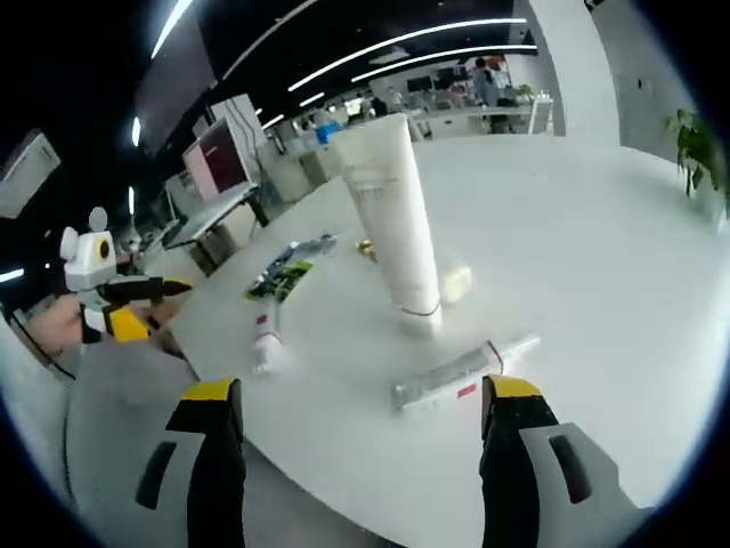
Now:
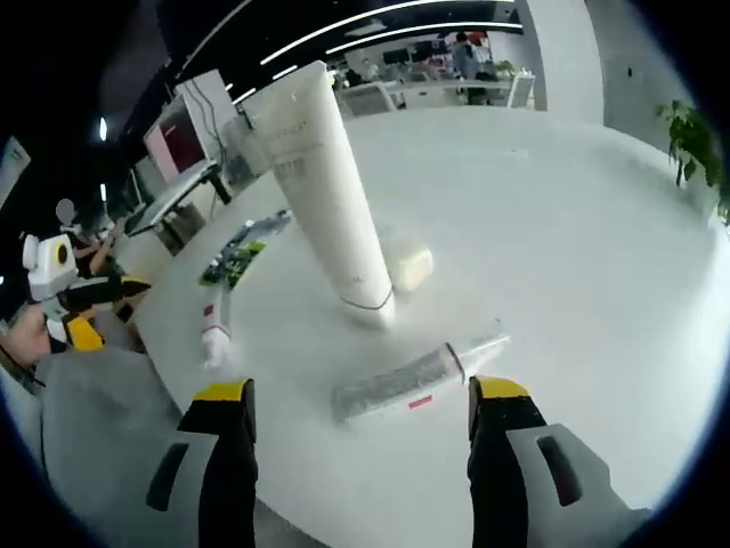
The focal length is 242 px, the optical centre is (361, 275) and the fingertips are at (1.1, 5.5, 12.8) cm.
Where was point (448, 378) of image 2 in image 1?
[492, 368]
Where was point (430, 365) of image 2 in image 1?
[474, 361]
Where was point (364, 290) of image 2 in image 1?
[419, 299]
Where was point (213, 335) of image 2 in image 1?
[267, 341]
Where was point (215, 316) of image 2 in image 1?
[268, 325]
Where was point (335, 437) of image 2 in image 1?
[389, 427]
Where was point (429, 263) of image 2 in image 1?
[468, 279]
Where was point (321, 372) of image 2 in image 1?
[373, 371]
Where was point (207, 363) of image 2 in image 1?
[260, 367]
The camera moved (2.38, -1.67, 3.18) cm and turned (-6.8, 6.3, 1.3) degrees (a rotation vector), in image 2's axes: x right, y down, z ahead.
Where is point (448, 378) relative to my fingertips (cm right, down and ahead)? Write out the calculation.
Same point in image 1: (492, 368)
Lens distortion: too large to triangulate
Depth by eye ≈ 12.8 cm
Right of the camera ≈ 5.2 cm
Down from the camera ≈ 6.1 cm
From the fingertips = (right, down, depth) - fingertips = (5.2, 6.1, 12.8) - (1.1, 5.5, 12.8) = (4.1, 0.6, 0.0) cm
If I closed now, would that point be between the fingertips? maybe
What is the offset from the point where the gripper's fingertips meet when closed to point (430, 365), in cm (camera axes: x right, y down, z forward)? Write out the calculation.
Same point in image 1: (474, 361)
Lens distortion: noticeable, but triangulation still works here
Without the rotation = (474, 361) rotated by (6.8, -6.3, -1.3) degrees = (441, 325)
Disparity in y = 325 - 365 = -40 px
Pixels from centre = 325 - 275 = 50 px
Depth = (focal length · move down - pixels from centre · move ahead) / disparity = (242 · (-1.67) - 50 · 3.18) / (-40) = (-404.14 - 159) / (-40) = -563.14 / (-40) = 14.1 cm
Right of the camera ≈ 4.4 cm
Down from the camera ≈ 5.7 cm
From the fingertips = (right, down, depth) - fingertips = (4.4, 5.7, 14.1) - (1.1, 5.5, 12.8) = (3.3, 0.2, 1.3) cm
If I closed now, would that point be between the fingertips? maybe
